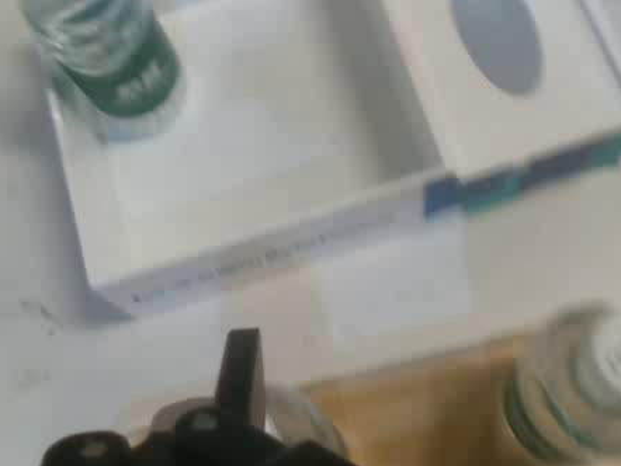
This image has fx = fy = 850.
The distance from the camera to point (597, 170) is 50.1cm.
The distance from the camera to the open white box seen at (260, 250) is 44.5cm.
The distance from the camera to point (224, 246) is 42.1cm.
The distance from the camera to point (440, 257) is 49.3cm.
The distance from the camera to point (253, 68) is 53.7cm.
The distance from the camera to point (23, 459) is 47.6cm.
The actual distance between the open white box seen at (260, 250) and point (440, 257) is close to 11.2cm.
